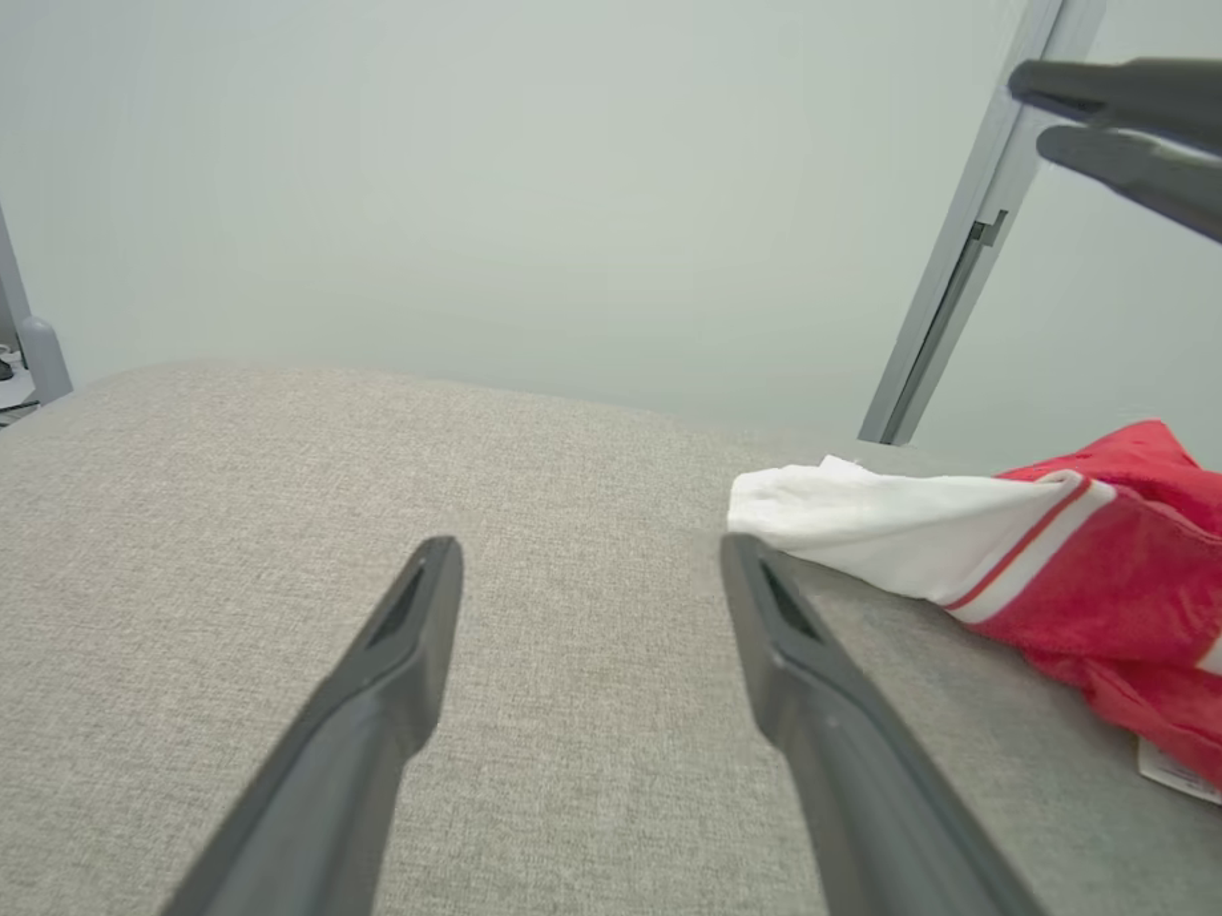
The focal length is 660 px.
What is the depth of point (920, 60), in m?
0.562
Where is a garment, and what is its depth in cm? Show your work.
Position in the image: (1112, 584)
Endpoints: (1081, 691), (1208, 471)
Apparent span = sqrt((1208 - 1081)**2 + (691 - 471)**2) = 254 px
True span ~ 9.6 cm
Depth = focal length * true span / apparent span = 660 * 9.6 / 254 = 24.9 cm
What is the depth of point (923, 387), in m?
0.741
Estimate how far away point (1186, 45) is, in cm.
54.3
